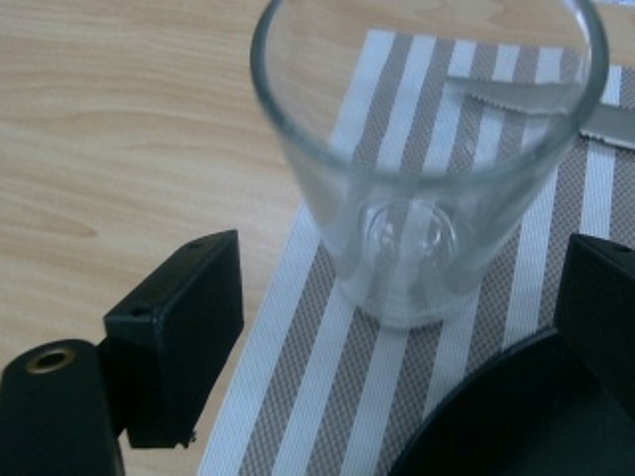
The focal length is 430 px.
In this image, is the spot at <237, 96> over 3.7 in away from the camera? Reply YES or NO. YES
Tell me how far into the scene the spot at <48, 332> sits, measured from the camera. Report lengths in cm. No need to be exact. 19
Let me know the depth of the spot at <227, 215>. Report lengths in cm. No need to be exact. 20
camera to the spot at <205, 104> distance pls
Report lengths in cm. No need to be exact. 23
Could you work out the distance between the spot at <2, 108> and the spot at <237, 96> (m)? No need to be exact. 0.13
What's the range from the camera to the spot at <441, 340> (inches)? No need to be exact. 6
